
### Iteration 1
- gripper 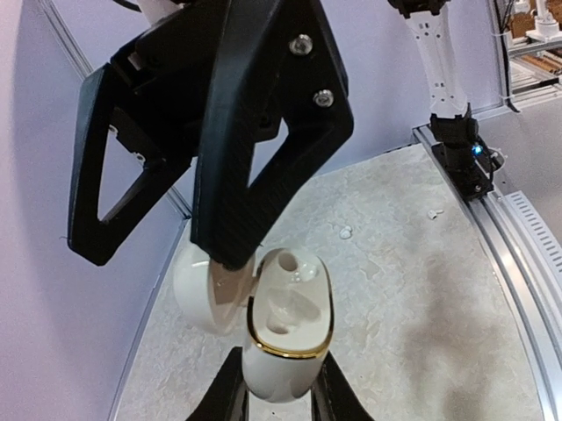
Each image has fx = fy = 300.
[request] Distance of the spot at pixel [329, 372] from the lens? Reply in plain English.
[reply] Relative to the camera, the spot at pixel [329, 372] sits at a depth of 2.9 in.

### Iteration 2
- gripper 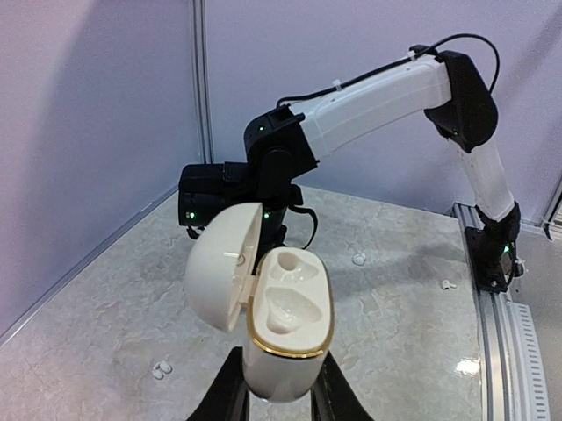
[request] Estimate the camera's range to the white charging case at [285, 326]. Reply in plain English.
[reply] The range from the camera to the white charging case at [285, 326] is 2.8 in.
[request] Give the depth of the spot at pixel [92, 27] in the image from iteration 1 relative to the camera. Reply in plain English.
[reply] The scene depth at the spot at pixel [92, 27] in the image from iteration 1 is 23.3 in.
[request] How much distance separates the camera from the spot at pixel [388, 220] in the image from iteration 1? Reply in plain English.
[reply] As far as I can tell, the spot at pixel [388, 220] in the image from iteration 1 is 21.3 in from the camera.
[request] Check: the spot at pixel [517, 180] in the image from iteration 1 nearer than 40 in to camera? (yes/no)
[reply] Yes
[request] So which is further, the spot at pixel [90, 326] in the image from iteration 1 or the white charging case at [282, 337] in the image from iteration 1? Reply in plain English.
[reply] Of the spot at pixel [90, 326] in the image from iteration 1 and the white charging case at [282, 337] in the image from iteration 1, the one farther from the camera is the spot at pixel [90, 326] in the image from iteration 1.
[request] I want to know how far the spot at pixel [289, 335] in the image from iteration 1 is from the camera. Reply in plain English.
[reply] The distance from the camera to the spot at pixel [289, 335] in the image from iteration 1 comes out to 2.6 in.
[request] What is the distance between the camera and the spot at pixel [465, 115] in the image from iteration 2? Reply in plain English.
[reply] Relative to the camera, the spot at pixel [465, 115] in the image from iteration 2 sits at a depth of 11.4 in.
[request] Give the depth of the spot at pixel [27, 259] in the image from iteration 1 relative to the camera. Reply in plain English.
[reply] The spot at pixel [27, 259] in the image from iteration 1 sits 16.7 in from the camera.
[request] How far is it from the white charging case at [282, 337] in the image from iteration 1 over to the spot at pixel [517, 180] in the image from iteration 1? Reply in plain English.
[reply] The segment joining the white charging case at [282, 337] in the image from iteration 1 and the spot at pixel [517, 180] in the image from iteration 1 has a length of 23.8 in.
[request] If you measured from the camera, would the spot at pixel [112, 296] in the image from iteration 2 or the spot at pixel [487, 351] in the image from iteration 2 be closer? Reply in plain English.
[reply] In the comparison between the spot at pixel [112, 296] in the image from iteration 2 and the spot at pixel [487, 351] in the image from iteration 2, the closer to the camera is the spot at pixel [487, 351] in the image from iteration 2.
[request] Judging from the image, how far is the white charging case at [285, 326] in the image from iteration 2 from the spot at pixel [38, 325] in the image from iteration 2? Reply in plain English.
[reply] The direct distance between the white charging case at [285, 326] in the image from iteration 2 and the spot at pixel [38, 325] in the image from iteration 2 works out to 21.0 in.
